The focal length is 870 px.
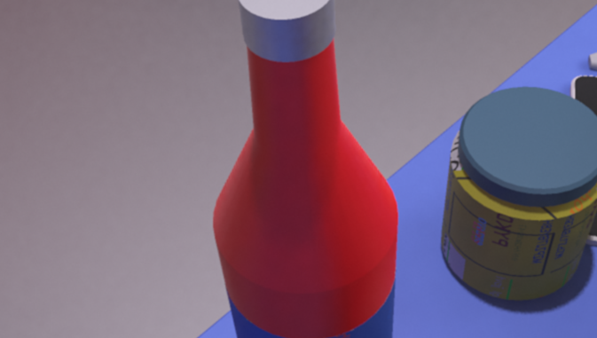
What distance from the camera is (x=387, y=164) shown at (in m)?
1.476

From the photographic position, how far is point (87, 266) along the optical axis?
1.374 m

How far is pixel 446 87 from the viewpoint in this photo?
5.203 feet

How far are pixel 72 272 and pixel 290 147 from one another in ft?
3.731

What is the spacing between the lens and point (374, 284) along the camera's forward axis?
1.140ft

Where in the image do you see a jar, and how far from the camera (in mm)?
[522, 192], 459 mm

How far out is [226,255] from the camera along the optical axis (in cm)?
34.3

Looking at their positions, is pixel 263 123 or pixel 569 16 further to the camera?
pixel 569 16

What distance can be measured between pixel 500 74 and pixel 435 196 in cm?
105.9

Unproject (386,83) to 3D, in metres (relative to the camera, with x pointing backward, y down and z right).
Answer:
(-1.601, -0.156, 0.161)

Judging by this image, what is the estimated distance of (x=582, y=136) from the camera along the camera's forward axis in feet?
1.573

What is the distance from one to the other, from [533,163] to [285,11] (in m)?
0.249

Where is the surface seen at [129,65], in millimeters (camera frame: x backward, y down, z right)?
(-1676, -201, -327)

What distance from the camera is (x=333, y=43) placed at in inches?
11.11

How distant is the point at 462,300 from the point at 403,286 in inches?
1.47

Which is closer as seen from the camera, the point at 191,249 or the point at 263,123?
the point at 263,123

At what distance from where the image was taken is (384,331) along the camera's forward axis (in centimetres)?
38.9

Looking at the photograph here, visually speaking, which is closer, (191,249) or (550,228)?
(550,228)

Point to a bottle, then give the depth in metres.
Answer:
[304,208], 0.315 metres
